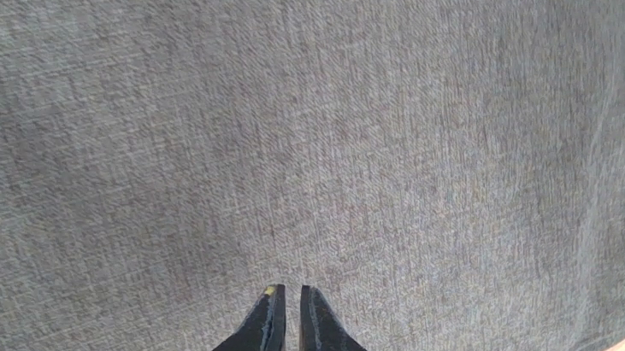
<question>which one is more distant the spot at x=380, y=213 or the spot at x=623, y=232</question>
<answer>The spot at x=623, y=232.</answer>
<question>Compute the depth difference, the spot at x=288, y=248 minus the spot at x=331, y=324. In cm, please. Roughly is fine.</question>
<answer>7 centimeters.</answer>
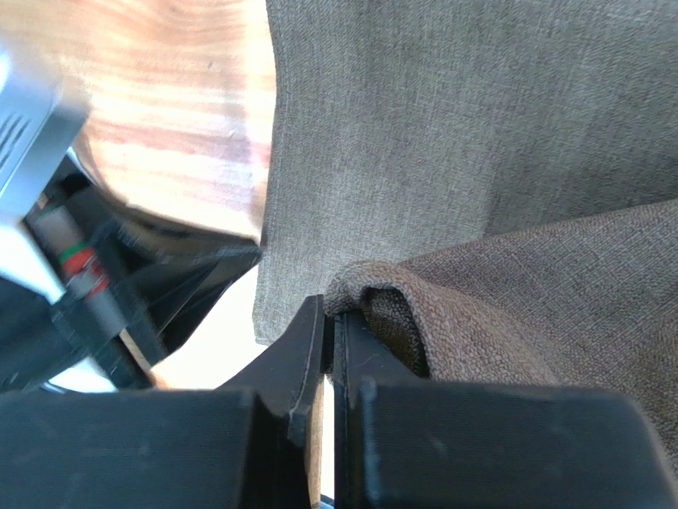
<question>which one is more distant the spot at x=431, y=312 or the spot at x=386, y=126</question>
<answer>The spot at x=386, y=126.</answer>
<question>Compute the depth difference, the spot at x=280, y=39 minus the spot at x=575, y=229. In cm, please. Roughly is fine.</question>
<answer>7 centimeters.</answer>
